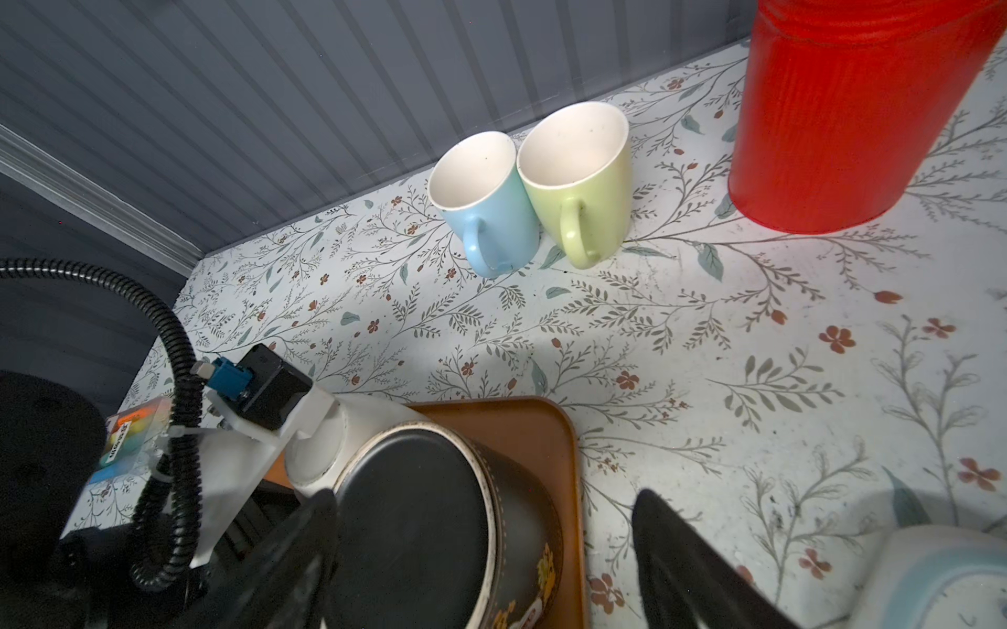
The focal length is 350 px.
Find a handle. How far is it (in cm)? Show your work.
Pixel: (582, 258)
Opposite edges: (565, 200), (585, 268)
Apparent size = sqrt((585 - 565)**2 + (268 - 200)**2) = 71 px
Real size ~ 4.7 cm
Depth = focal length * real size / apparent size = 350 * 4.7 / 71 = 23.2 cm
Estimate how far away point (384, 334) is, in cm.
39.5
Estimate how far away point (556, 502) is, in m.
0.243
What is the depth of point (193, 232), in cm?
72.0
